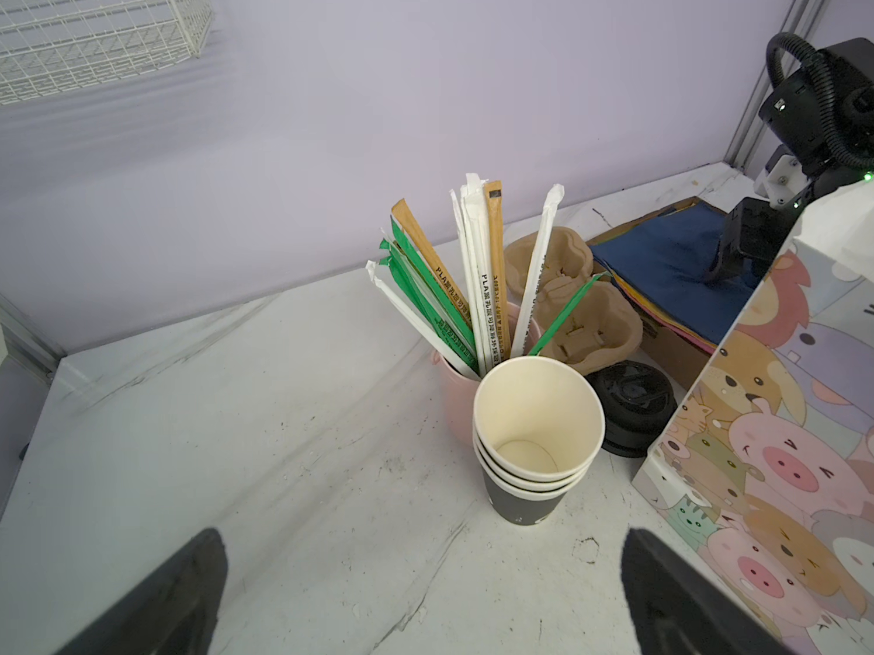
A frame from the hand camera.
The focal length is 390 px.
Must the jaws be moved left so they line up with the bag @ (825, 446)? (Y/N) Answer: N.
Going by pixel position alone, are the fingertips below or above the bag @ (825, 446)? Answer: Below.
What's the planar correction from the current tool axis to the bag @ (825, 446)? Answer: Right: 7.9 inches, down: 2.0 inches.
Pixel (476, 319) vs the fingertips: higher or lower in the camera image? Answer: Higher.
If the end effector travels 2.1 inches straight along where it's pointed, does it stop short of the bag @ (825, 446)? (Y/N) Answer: Y.
